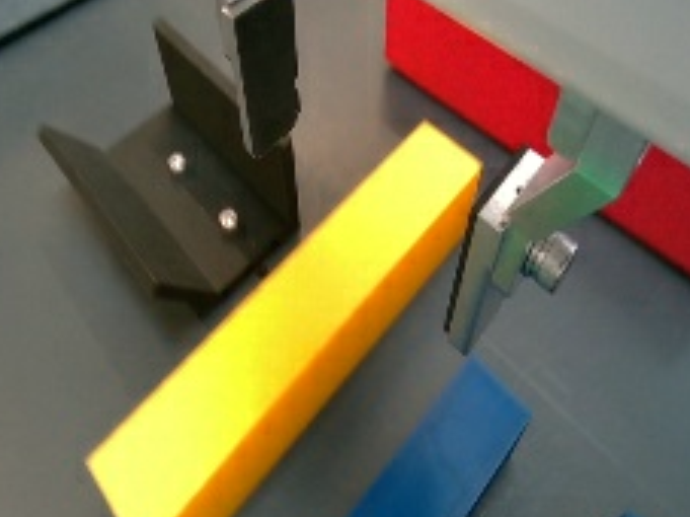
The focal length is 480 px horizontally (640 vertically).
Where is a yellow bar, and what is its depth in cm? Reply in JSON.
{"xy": [177, 469], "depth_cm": 17.3}
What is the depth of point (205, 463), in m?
0.174
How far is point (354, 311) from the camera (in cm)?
20.2
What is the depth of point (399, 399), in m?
0.224
